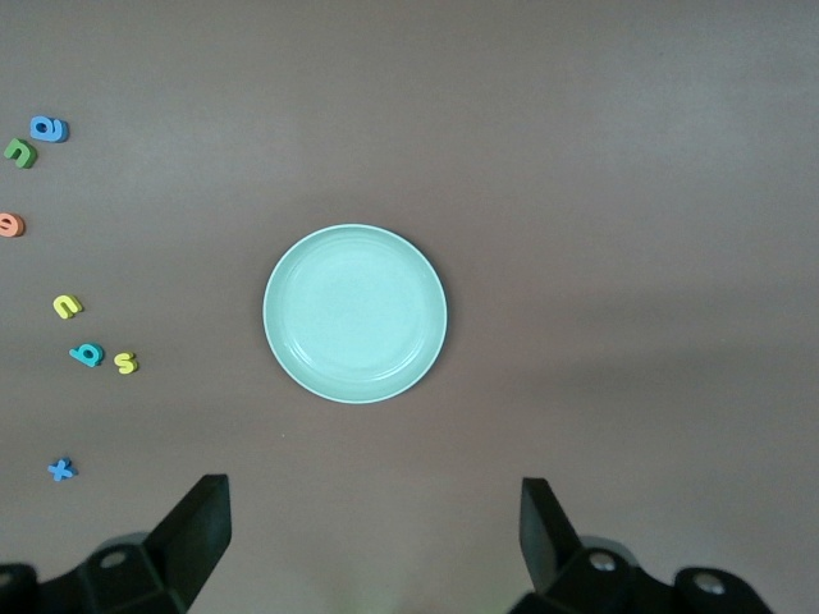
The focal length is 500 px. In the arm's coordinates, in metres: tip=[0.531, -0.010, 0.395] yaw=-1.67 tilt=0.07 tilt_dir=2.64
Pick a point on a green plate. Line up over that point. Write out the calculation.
Green plate: pixel (355, 314)
Where the gripper would land: (409, 299)
Error right in the picture: about -0.060 m
Error up in the picture: about -0.017 m
Picture right, in the arm's axes = (cos(yaw), sin(yaw)) = (cos(-1.67), sin(-1.67)) = (-0.099, -0.995)
Picture up, in the arm's axes = (-sin(yaw), cos(yaw)) = (0.995, -0.099)
Move = error right * picture right + error up * picture up = -0.060 * (-0.099, -0.995) + (-0.017) * (0.995, -0.099) = (-0.011, 0.061) m
Target = tip + move = (0.531, -0.010) + (-0.011, 0.061) = (0.520, 0.051) m
Distance to move = sqrt((-0.011)^2 + 0.061^2) = 0.062 m
Lined up to begin with (within 0.02 m)? 0.062 >= 0.02, so no
